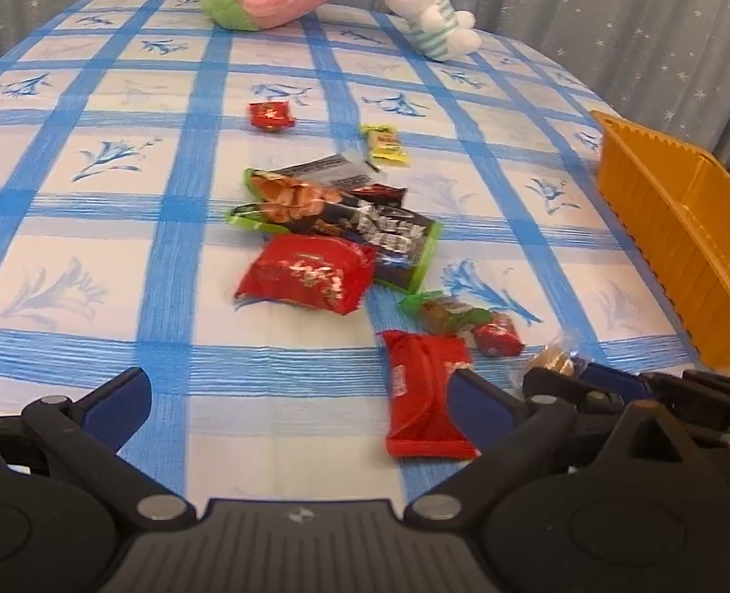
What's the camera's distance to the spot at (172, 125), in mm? 316 mm
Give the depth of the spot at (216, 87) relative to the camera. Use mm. 365 mm
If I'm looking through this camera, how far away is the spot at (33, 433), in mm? 71 mm
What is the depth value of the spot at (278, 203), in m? 0.241 m
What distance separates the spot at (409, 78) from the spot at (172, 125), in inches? 10.6 in
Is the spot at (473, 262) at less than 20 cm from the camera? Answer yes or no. no
